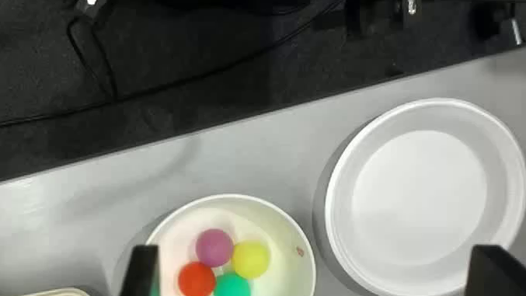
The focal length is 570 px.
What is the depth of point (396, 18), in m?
0.543
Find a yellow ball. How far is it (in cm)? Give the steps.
Location: (251, 258)
Endpoints: (250, 241), (250, 279)
Apparent span = 279 - 241 = 38 px
Physical span: about 4.0 cm
Depth = focal length * physical span / apparent span = 570 * 4.0 / 38 = 60.0 cm
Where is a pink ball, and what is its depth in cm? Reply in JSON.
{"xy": [214, 246], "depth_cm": 58.8}
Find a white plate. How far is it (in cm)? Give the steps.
Location: (427, 180)
Endpoints: (344, 269), (504, 124)
Apparent span = sqrt((504 - 344)^2 + (269 - 124)^2) = 216 px
Physical span: about 22.1 cm
Depth = focal length * physical span / apparent span = 570 * 22.1 / 216 = 58.3 cm
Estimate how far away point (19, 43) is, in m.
1.314
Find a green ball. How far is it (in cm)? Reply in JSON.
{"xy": [231, 293], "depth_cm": 60.4}
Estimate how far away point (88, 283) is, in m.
0.623
